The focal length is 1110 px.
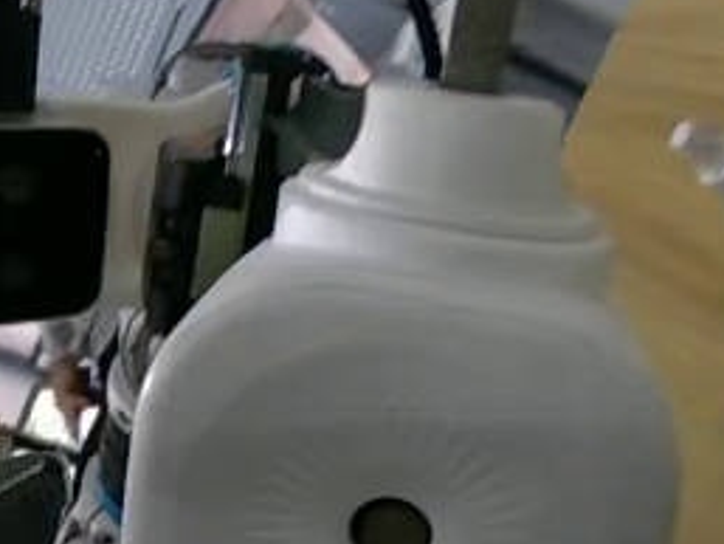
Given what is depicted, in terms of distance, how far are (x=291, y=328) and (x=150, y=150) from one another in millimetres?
149

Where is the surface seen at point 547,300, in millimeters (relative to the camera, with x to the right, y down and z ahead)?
(17, 3, 99)

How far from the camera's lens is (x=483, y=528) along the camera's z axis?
0.336 ft

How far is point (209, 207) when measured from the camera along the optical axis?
23.5 cm

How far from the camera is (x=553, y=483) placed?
3.93 inches

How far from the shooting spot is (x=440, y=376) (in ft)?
0.319

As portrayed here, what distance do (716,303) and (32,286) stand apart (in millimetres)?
392

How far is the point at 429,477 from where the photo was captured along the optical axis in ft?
0.331

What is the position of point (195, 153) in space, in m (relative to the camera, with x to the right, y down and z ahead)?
(-0.036, -0.025, 0.241)

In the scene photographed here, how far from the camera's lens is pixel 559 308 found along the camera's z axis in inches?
3.86

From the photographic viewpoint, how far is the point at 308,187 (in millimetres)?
110

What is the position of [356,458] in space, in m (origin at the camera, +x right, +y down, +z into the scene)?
(-0.001, 0.017, 0.101)

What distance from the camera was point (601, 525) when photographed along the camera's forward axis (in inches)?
3.94

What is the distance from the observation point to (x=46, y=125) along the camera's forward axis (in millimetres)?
219

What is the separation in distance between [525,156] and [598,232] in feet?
0.033

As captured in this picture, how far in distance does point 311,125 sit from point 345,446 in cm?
14.7
